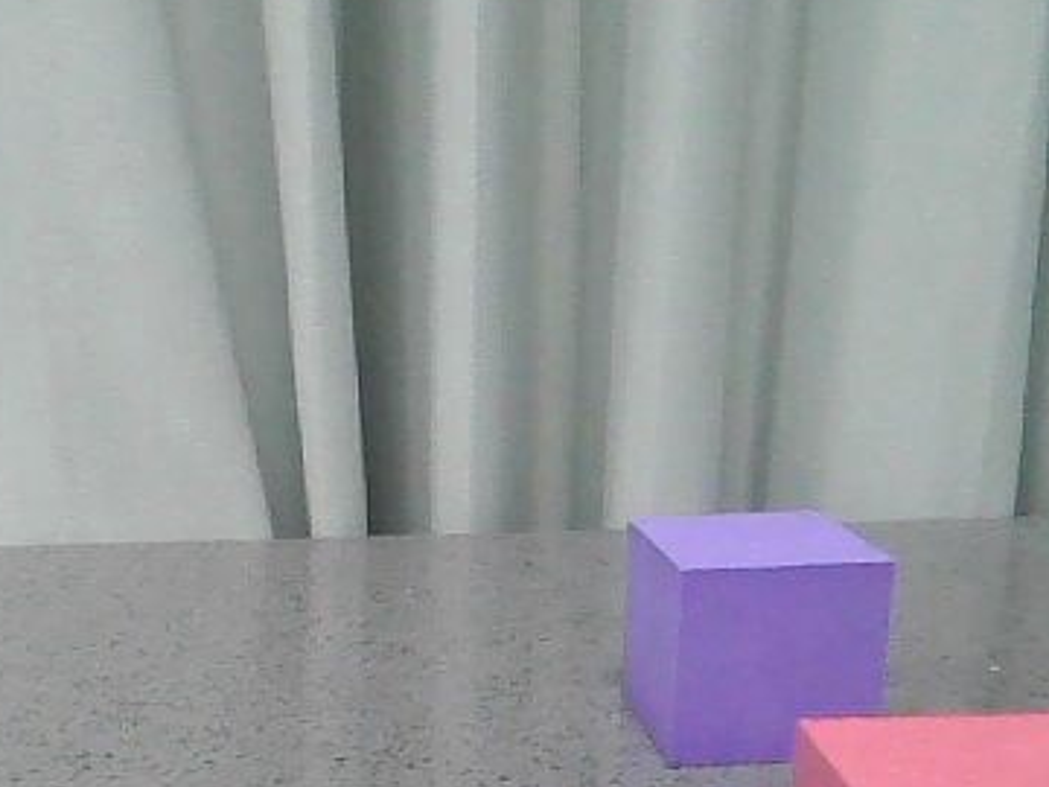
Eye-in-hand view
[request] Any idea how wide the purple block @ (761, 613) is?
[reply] roughly 7.6 centimeters
